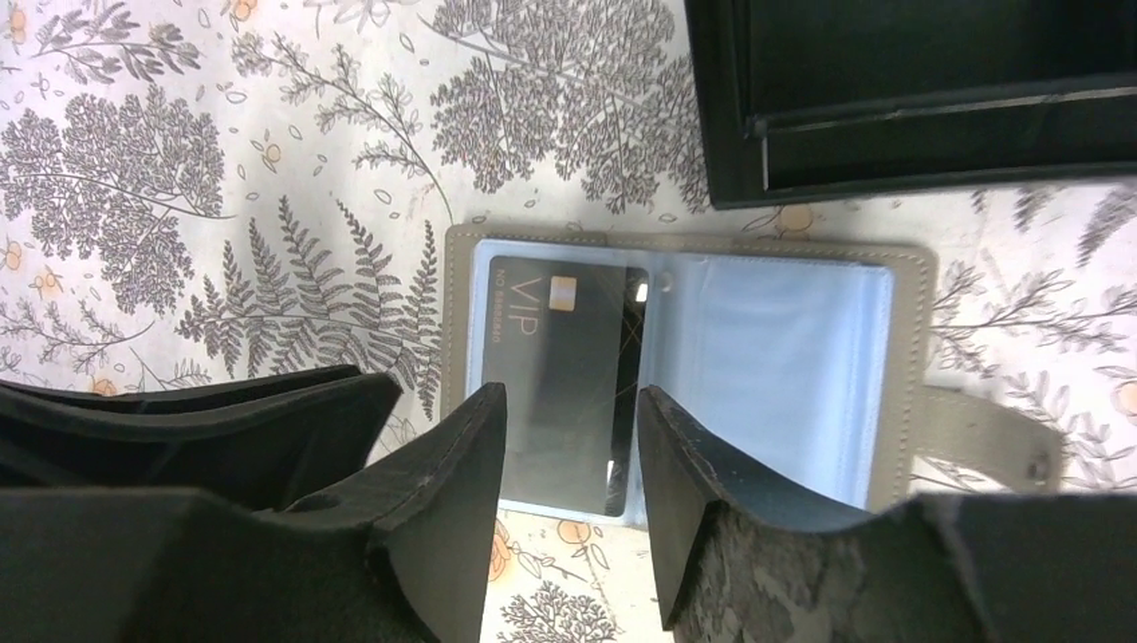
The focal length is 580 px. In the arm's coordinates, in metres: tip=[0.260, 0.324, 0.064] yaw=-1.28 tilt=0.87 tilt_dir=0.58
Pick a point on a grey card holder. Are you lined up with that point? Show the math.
Grey card holder: at (771, 328)
Going straight down, the gripper lands at: (616, 376)
Error right in the image ≈ 0.049 m
Error up in the image ≈ 0.017 m
Image right, in the arm's axes = (cos(yaw), sin(yaw)) = (cos(-1.28), sin(-1.28)) = (0.287, -0.958)
Image up, in the arm's axes = (-sin(yaw), cos(yaw)) = (0.958, 0.287)
Move = error right × image right + error up × image up = 0.049 × (0.287, -0.958) + 0.017 × (0.958, 0.287) = (0.030, -0.042) m
Target = tip + move = (0.260, 0.324) + (0.030, -0.042) = (0.290, 0.282) m
Distance to move = √(0.030² + (-0.042)²) = 0.052 m
Lined up (within 0.02 m)? 0.052 ≥ 0.02, so no
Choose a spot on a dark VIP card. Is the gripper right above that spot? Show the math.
Dark VIP card: at (566, 308)
Going straight down, the gripper lands at: (616, 376)
Error right in the image ≈ -0.015 m
Error up in the image ≈ 0.022 m
Image right, in the arm's axes = (cos(yaw), sin(yaw)) = (cos(-1.28), sin(-1.28)) = (0.287, -0.958)
Image up, in the arm's axes = (-sin(yaw), cos(yaw)) = (0.958, 0.287)
Move = error right × image right + error up × image up = -0.015 × (0.287, -0.958) + 0.022 × (0.958, 0.287) = (0.017, 0.021) m
Target = tip + move = (0.260, 0.324) + (0.017, 0.021) = (0.277, 0.345) m
Distance to move = √(0.017² + 0.021²) = 0.027 m
Lined up (within 0.02 m)? 0.027 ≥ 0.02, so no
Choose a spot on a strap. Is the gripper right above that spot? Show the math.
Strap: at (980, 436)
Going straight down, the gripper lands at: (616, 376)
Error right in the image ≈ 0.109 m
Error up in the image ≈ -0.016 m
Image right, in the arm's axes = (cos(yaw), sin(yaw)) = (cos(-1.28), sin(-1.28)) = (0.287, -0.958)
Image up, in the arm's axes = (-sin(yaw), cos(yaw)) = (0.958, 0.287)
Move = error right × image right + error up × image up = 0.109 × (0.287, -0.958) + (-0.016) × (0.958, 0.287) = (0.016, -0.109) m
Target = tip + move = (0.260, 0.324) + (0.016, -0.109) = (0.276, 0.215) m
Distance to move = √(0.016² + (-0.109)²) = 0.110 m
Lined up (within 0.02 m)? 0.110 ≥ 0.02, so no
